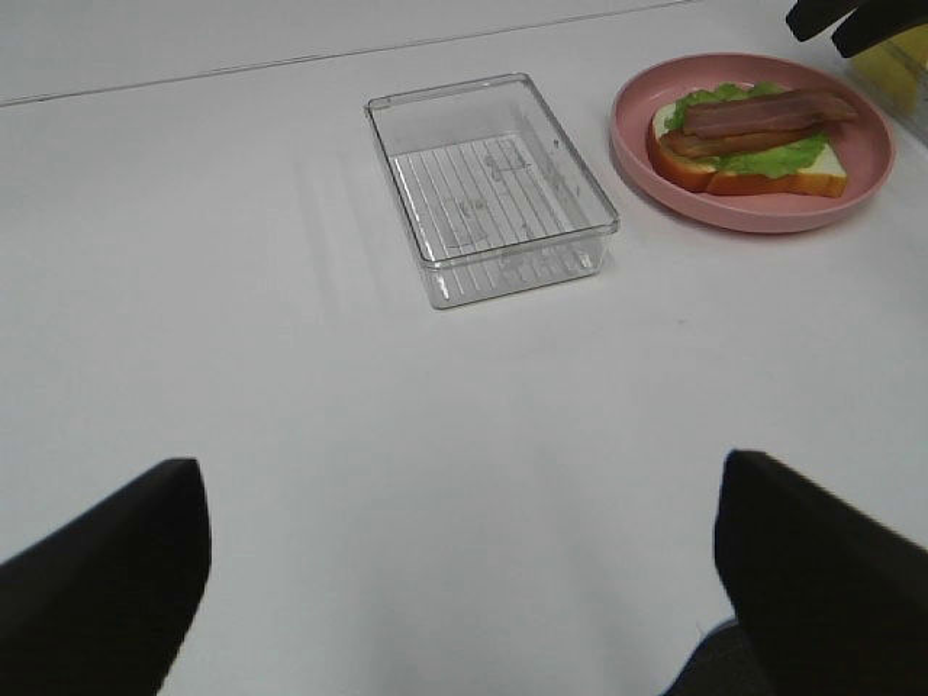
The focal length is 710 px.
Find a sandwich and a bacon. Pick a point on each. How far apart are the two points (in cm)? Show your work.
Sandwich: pixel (730, 138), depth ≈ 53.5 cm
Bacon: pixel (793, 109), depth ≈ 54.5 cm
Offset in the image plane ≈ 5.7 cm
Depth offset = 54.5 - 53.5 = 1.0 cm
Total distance = √(offset in the image plane² + depth offset²) = √(5.7² + 1.0²) = 5.8 cm
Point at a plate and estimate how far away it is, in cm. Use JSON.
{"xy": [862, 141], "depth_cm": 55.8}
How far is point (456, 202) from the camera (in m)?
0.55
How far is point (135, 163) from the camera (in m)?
0.58
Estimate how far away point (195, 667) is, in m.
0.33
